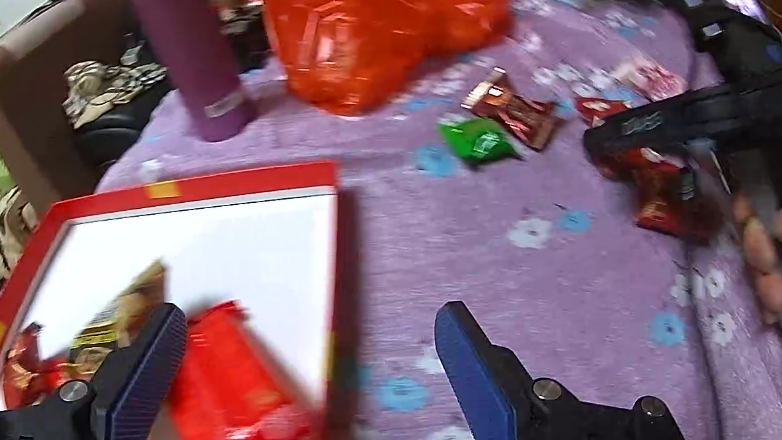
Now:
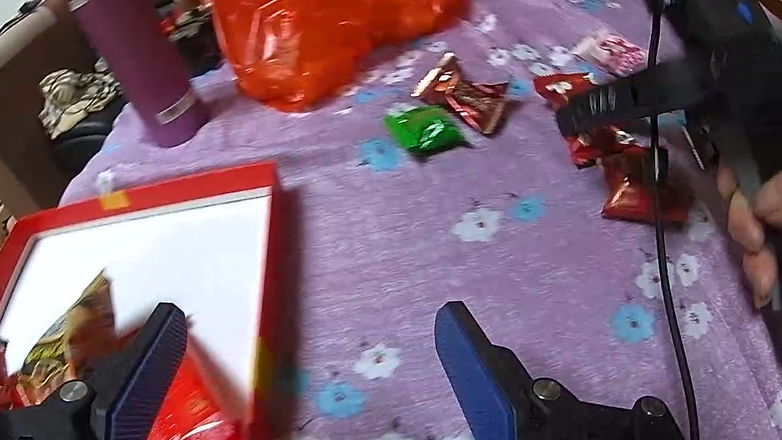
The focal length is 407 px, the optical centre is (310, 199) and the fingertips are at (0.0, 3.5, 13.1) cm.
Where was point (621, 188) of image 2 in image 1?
[655, 205]
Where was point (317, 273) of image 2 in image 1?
[376, 272]
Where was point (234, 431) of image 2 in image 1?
[303, 424]
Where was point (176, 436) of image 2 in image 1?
[238, 429]
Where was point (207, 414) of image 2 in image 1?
[272, 407]
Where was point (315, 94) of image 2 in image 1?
[367, 99]
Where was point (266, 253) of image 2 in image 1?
[333, 249]
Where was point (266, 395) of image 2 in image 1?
[331, 389]
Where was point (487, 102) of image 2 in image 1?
[535, 118]
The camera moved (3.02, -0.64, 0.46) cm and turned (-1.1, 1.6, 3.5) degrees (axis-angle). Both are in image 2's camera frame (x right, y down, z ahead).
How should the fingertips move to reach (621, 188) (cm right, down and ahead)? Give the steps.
In image 1: (655, 205)
Lens distortion: too large to triangulate
Estimated depth ≈ 17.5 cm
Right of the camera ≈ 17.1 cm
Down from the camera ≈ -0.6 cm
From the fingertips = (right, down, depth) - fingertips = (17.1, -0.6, 17.5) - (0.0, 3.5, 13.1) = (17.1, -4.1, 4.4) cm
Would closing now pinch that exact spot? no
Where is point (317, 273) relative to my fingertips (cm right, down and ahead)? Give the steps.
In image 1: (376, 272)
Lens distortion: small
Without the rotation = (376, 272) rotated by (1.1, -1.6, -3.5) degrees = (368, 260)
Parallax in x = 368 - 317 = 51 px
Pixels from centre = 368 - 310 = 58 px
Depth = (focal length * move right - pixels from centre * move ahead) / parallax = (407 * 3.02 - 58 * 0.46) / 51 = (1229.14 - 26.68) / 51 = 1202.46 / 51 = 23.6 cm
Right of the camera = (x - centre x) * depth / focal length = (317 - 310) * 23.6 / 407 = 0.4 cm
Down from the camera = (y - centre y) * depth / focal length = (273 - 199) * 23.6 / 407 = 4.3 cm
From the fingertips = (right, down, depth) - fingertips = (0.4, 4.3, 23.6) - (0.0, 3.5, 13.1) = (0.4, 0.8, 10.5) cm
Would closing now pinch that exact spot? no
